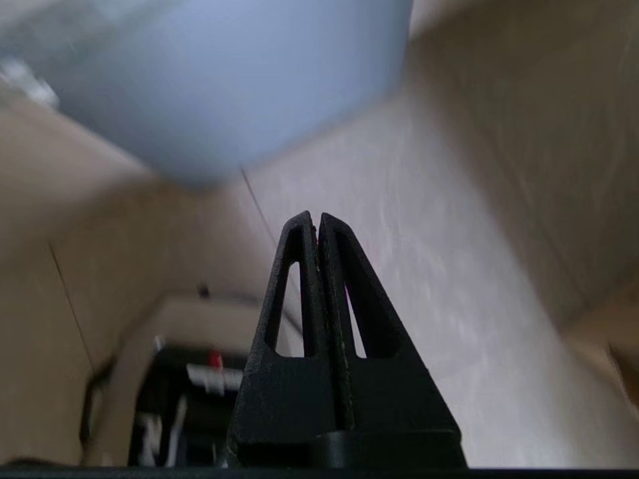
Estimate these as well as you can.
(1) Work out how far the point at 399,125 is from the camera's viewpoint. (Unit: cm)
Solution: 113.6 cm
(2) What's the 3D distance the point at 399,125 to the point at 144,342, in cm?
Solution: 86.3 cm
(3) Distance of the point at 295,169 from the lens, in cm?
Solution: 115.2 cm
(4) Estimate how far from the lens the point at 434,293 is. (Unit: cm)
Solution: 110.1 cm
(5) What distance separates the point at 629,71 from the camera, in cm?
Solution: 109.0 cm
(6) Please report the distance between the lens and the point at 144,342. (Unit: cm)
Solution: 106.3 cm
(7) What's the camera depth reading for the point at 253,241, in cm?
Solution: 114.0 cm
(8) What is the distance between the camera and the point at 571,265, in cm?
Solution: 107.7 cm
